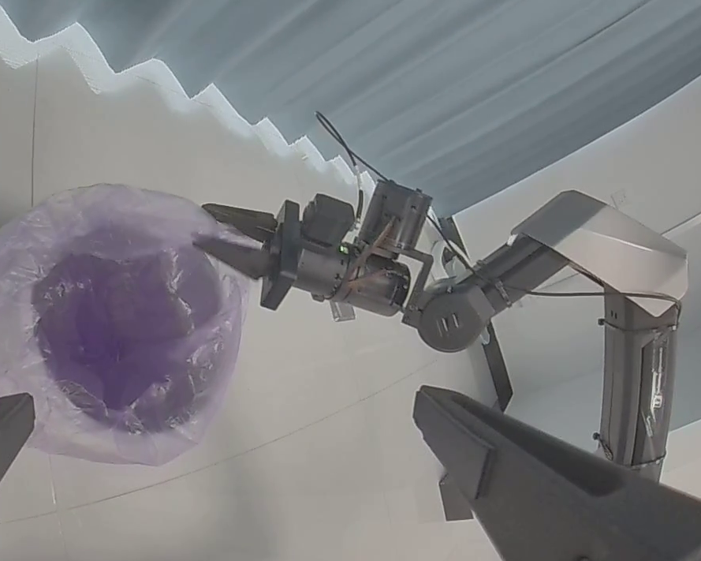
In this picture, how far from the camera is the surface at x=188, y=483, in mm? Digits only.
584
which is nearer, the surface at x=482, y=273 or the surface at x=331, y=327
surface at x=482, y=273
When you look at this photo, can you tell me which of the two, the surface at x=205, y=84 or the surface at x=246, y=158, is positioned farther away from the camera that took it?
surface at x=246, y=158
How far from the surface at x=331, y=327 is the surface at x=482, y=273, in mm? Digits only.
753
